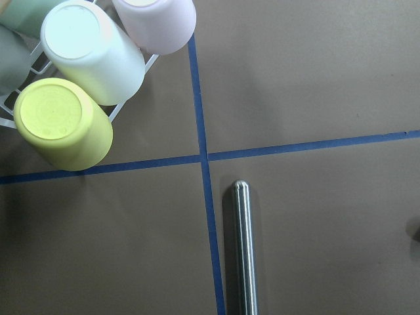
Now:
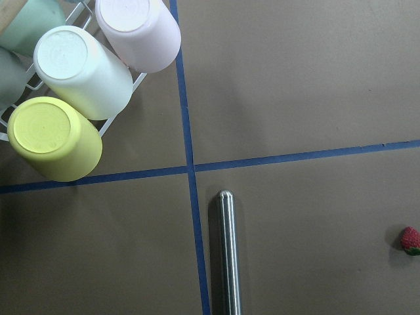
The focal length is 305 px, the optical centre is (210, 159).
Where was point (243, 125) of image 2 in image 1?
[259, 112]
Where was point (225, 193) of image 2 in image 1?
[240, 183]
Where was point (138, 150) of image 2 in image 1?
[149, 138]
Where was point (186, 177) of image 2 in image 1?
[199, 166]
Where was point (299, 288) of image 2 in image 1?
[317, 281]
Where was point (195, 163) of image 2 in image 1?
[208, 152]
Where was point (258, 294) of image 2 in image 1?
[275, 287]
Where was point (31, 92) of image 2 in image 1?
[36, 76]
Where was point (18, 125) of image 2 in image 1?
[26, 108]
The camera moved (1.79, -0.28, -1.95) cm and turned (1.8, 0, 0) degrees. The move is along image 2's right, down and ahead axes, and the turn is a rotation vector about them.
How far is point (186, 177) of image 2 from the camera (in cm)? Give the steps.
Match in image 1: (199, 166)
Lens distortion: small
Without the rotation = (199, 166) rotated by (-1.8, 0, 0) degrees = (199, 176)
Disparity in x = 199 - 186 = 13 px
Pixels from centre = 199 - 210 = -11 px
Depth = (focal length * move right - pixels from centre * move ahead) / disparity = (305 * 1.79 - (-11) * (-1.95)) / 13 = (545.95 - 21.45) / 13 = 524.5 / 13 = 40.3 cm
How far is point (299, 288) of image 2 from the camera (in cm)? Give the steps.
Match in image 1: (317, 281)
Lens distortion: small
Without the rotation = (317, 281) rotated by (-1.8, 0, 0) degrees = (318, 292)
Disparity in x = 318 - 299 = 19 px
Pixels from centre = 318 - 210 = 108 px
Depth = (focal length * move right - pixels from centre * move ahead) / disparity = (305 * 1.79 - 108 * (-1.95)) / 19 = (545.95 - (-210.6)) / 19 = 756.55 / 19 = 39.8 cm
